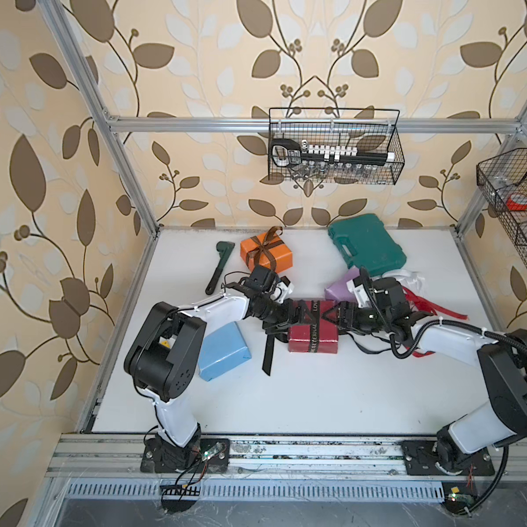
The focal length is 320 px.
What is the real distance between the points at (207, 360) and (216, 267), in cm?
35.5
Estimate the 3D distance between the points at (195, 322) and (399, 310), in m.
0.45
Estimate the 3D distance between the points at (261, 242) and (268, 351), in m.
0.36
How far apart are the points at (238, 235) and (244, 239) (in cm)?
12.1
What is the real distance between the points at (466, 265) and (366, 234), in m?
0.36
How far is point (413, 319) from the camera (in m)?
0.68
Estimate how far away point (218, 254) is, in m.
1.14
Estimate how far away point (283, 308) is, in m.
0.83
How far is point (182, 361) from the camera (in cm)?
48.4
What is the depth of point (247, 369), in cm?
89.2
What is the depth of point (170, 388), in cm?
47.7
